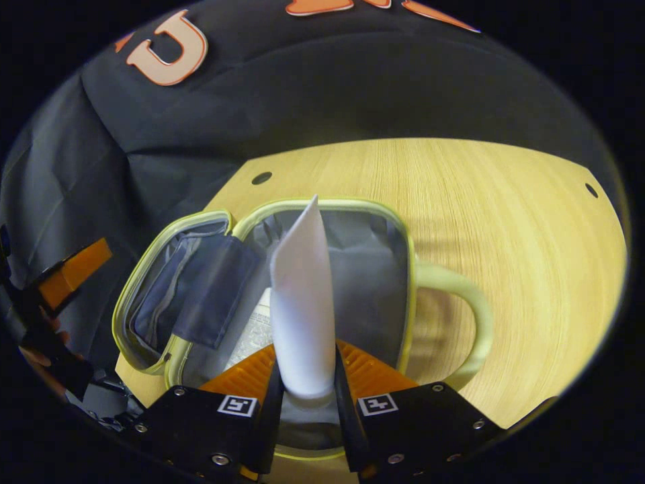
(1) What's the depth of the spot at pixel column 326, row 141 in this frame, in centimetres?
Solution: About 52.1 centimetres.
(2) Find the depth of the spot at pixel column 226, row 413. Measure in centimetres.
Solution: About 5.0 centimetres.
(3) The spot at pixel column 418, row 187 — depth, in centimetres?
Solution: About 32.9 centimetres.
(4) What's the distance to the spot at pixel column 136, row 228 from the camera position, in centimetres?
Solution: About 57.4 centimetres.
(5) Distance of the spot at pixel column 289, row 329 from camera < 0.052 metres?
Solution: No.
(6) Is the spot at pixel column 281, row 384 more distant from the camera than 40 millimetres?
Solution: Yes.
